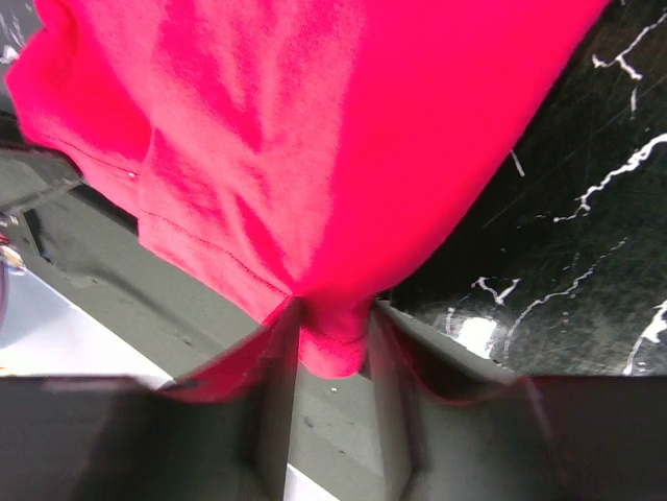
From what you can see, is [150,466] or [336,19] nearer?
[150,466]

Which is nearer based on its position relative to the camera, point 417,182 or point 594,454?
point 594,454

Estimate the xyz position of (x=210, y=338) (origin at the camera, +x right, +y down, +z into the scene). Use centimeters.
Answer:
(-7.1, 4.7, 22.8)

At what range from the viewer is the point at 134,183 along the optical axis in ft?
0.522

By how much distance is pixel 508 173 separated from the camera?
0.335ft

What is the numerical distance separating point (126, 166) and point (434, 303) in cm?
12.6

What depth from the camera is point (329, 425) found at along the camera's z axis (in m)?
0.204

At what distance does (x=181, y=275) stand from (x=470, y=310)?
147 mm

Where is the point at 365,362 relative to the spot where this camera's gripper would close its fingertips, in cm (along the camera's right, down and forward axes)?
(1.3, 2.5, 1.9)

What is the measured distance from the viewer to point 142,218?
16.7cm

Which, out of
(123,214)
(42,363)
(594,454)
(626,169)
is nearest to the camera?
(594,454)

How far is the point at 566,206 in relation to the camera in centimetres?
9.8

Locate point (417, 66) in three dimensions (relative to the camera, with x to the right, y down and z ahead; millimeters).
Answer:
(18, -43, 93)

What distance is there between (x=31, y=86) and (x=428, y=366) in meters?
0.171

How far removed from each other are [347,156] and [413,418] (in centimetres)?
7.5

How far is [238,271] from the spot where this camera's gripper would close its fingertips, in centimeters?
4.0

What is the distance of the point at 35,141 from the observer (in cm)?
16.4

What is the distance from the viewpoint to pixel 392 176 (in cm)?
10.9

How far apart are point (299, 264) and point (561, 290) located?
0.080 m

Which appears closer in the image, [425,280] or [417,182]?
[417,182]

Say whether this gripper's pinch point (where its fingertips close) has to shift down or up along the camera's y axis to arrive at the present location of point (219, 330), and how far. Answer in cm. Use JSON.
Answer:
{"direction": "down", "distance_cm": 2.1}

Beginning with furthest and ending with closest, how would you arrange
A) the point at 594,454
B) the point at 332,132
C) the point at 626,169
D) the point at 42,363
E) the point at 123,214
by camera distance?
the point at 42,363
the point at 123,214
the point at 332,132
the point at 626,169
the point at 594,454

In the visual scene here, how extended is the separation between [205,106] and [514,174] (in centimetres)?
9.5

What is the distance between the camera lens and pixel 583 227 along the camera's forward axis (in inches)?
3.88

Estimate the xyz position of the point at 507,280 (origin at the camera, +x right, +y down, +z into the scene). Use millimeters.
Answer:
(49, 7, 117)

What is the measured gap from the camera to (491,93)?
89 millimetres

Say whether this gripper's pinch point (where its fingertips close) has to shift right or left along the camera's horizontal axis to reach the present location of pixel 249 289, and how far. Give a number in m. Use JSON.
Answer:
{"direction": "left", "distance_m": 0.033}
